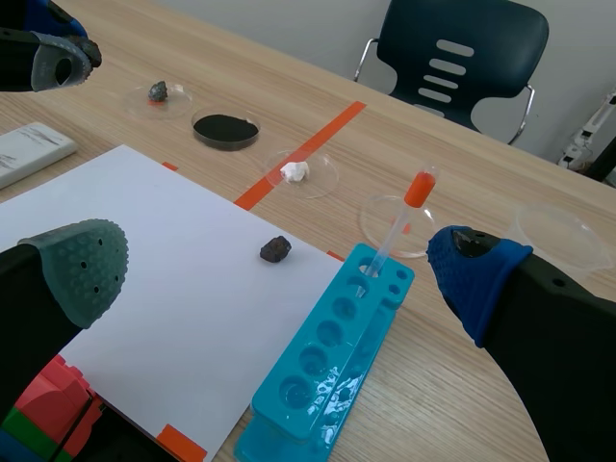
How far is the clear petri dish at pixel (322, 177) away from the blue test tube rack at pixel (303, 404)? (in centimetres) 31
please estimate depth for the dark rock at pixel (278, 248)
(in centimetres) 35
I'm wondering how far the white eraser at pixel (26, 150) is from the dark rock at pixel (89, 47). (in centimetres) 27
